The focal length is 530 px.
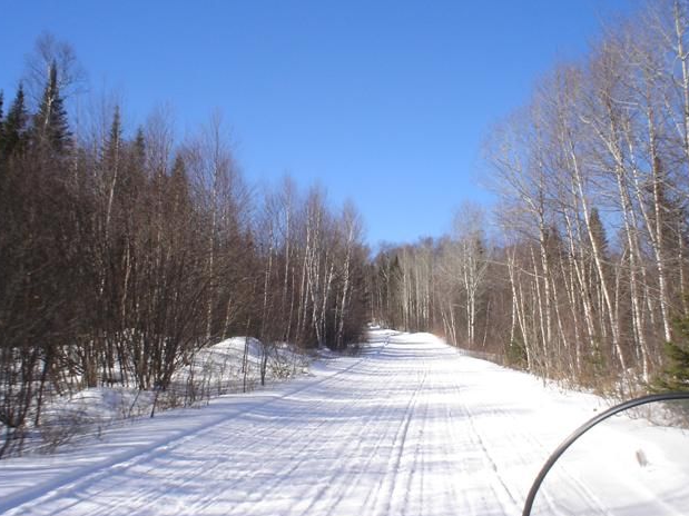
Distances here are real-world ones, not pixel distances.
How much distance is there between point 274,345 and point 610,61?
14.8 metres

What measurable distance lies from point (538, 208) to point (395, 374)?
9.43 meters

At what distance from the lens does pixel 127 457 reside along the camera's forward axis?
7033 mm

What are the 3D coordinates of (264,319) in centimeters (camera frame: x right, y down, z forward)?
(-308, 242, 2056)

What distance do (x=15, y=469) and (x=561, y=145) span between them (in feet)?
58.9

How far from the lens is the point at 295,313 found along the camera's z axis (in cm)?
3080

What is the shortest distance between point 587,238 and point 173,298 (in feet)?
45.5

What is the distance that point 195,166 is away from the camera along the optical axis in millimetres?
21103

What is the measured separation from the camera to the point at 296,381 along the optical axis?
62.2ft

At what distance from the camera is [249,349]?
69.2 feet

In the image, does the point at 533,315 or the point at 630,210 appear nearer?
the point at 630,210

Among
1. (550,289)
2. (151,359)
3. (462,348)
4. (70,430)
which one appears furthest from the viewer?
(462,348)

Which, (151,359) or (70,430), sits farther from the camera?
(151,359)

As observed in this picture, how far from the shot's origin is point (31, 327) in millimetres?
8336

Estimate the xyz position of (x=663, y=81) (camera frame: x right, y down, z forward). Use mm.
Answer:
(7611, -4197, 12210)

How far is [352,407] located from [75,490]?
313 inches

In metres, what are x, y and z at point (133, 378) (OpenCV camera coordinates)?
(-5.32, 3.07, 13.57)

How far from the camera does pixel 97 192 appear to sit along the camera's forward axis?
15.0 m

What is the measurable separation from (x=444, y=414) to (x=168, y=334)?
7132mm

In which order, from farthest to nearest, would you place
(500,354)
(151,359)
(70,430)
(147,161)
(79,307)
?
(500,354), (147,161), (151,359), (79,307), (70,430)

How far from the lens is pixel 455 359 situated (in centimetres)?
3482

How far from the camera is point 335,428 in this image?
9878 millimetres

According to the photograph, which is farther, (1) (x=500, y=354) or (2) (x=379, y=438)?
(1) (x=500, y=354)
